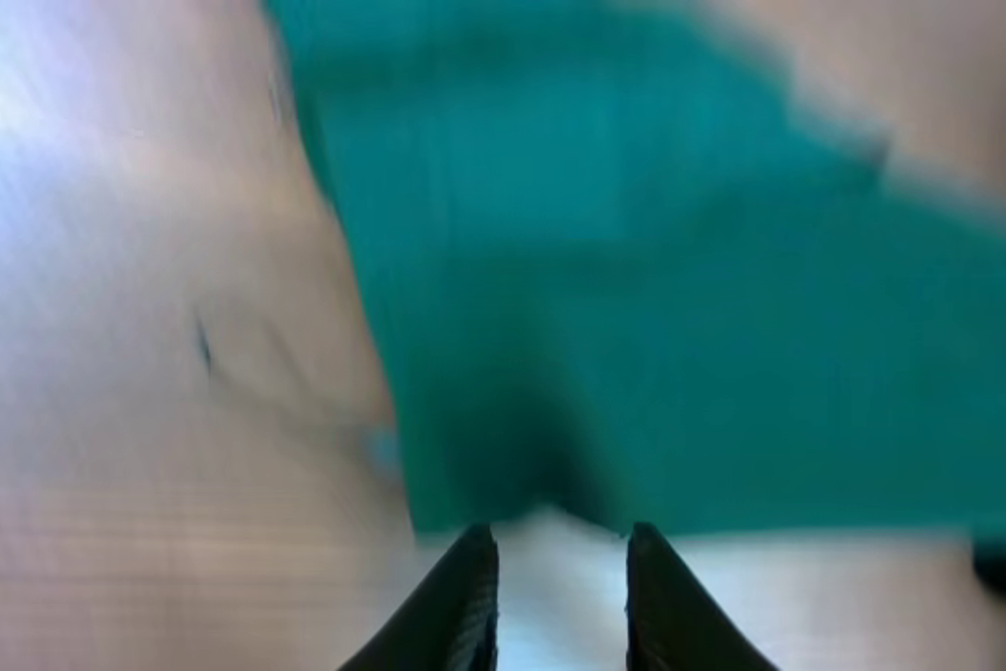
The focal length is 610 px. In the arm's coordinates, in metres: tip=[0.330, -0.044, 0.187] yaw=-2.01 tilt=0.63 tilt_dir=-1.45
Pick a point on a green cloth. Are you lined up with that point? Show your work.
Green cloth: at (697, 289)
Spot straight below the gripper: (322, 355)
Error right in the image ≈ 0.190 m
Error up in the image ≈ 0.026 m
Image right, in the arm's axes = (cos(yaw), sin(yaw)) = (cos(-2.01), sin(-2.01)) = (-0.425, -0.905)
Image up, in the arm's axes = (-sin(yaw), cos(yaw)) = (0.905, -0.425)
Move = error right · image right + error up · image up = 0.190 · (-0.425, -0.905) + 0.026 · (0.905, -0.425) = (-0.057, -0.183) m
New position = tip + move = (0.330, -0.044) + (-0.057, -0.183) = (0.273, -0.227) m
Length of the move = √((-0.057)² + (-0.183)²) = 0.192 m
Lined up (within 0.02 m)? 0.192 ≥ 0.02, so no
